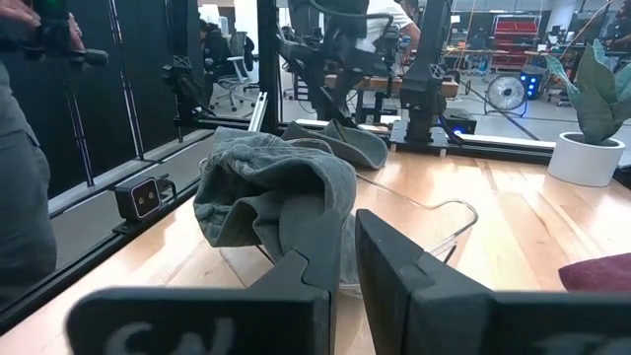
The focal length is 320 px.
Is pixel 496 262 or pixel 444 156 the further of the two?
pixel 444 156

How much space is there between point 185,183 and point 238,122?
0.397m

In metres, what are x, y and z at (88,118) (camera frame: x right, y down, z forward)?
(-1.831, -0.477, 2.568)

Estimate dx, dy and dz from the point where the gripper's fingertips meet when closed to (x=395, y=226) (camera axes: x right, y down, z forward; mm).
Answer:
(107, 51, 351)

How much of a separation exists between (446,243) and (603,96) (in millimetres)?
405

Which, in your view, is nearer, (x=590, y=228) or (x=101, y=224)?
(x=590, y=228)

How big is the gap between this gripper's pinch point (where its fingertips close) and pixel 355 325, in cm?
20.7

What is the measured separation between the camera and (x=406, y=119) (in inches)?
33.92

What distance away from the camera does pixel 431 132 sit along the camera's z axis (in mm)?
743

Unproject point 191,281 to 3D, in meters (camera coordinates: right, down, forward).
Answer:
(-0.128, 0.108, 0.332)

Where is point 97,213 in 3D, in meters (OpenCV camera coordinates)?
(-1.578, 0.260, 2.305)

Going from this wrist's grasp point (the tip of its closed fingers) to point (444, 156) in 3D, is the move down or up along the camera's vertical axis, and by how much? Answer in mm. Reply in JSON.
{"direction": "up", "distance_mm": 69}

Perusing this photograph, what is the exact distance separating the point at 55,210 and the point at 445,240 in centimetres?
279.0

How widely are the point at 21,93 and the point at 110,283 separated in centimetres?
248.7

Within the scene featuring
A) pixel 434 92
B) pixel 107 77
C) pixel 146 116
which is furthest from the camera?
pixel 146 116

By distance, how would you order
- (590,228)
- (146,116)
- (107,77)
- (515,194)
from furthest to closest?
(146,116), (107,77), (515,194), (590,228)

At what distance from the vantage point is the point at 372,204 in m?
0.515

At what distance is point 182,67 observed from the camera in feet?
2.795

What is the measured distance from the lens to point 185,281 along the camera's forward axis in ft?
1.091

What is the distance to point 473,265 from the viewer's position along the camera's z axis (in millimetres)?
385

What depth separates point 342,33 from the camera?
1.625 ft

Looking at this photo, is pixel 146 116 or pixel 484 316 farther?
pixel 146 116

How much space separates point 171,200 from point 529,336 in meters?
0.505

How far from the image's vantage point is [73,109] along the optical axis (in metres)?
2.402

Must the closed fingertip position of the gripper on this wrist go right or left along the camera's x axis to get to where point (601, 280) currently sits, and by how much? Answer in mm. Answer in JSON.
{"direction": "right", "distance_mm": 298}

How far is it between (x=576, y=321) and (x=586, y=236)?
55.4cm

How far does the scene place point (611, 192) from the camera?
22.86 inches
